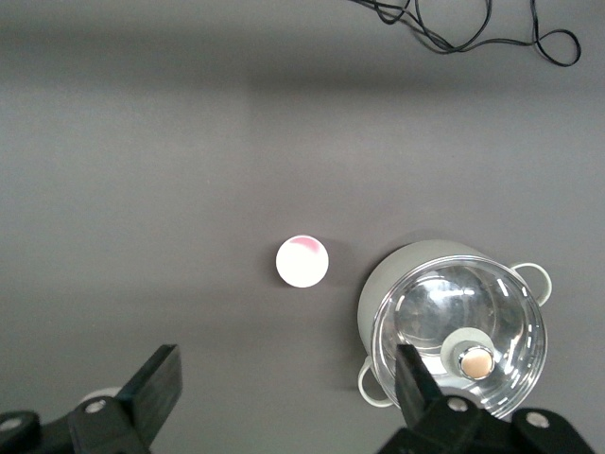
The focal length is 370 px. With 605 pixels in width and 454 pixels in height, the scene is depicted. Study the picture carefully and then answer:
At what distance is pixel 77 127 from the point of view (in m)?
0.596

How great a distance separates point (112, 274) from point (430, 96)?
0.612 metres

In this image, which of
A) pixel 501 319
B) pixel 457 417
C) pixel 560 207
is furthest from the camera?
pixel 560 207

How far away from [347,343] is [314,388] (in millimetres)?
101

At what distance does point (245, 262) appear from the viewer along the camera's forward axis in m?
0.624

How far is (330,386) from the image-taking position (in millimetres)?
650

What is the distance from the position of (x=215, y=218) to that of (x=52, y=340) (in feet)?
1.199

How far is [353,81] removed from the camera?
590mm

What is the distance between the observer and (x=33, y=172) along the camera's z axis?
604mm

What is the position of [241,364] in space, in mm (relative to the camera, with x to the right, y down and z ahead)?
(-112, 241, 645)

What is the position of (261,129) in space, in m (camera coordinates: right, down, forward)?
(-0.071, -0.162, 0.598)

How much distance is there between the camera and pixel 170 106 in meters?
0.593

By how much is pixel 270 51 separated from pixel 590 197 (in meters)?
0.585

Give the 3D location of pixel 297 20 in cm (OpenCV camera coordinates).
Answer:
(-1.2, -33.2, 58.0)

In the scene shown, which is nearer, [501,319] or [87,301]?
[501,319]

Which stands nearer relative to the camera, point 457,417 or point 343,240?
point 457,417

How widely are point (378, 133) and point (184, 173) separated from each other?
0.326 meters

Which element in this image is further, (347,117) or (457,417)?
(347,117)

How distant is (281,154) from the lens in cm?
60.3

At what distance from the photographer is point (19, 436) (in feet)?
0.311

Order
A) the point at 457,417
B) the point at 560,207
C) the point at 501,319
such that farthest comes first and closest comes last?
the point at 560,207 → the point at 501,319 → the point at 457,417

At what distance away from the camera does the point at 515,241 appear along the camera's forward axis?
0.621 metres

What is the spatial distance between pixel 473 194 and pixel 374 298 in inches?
9.91
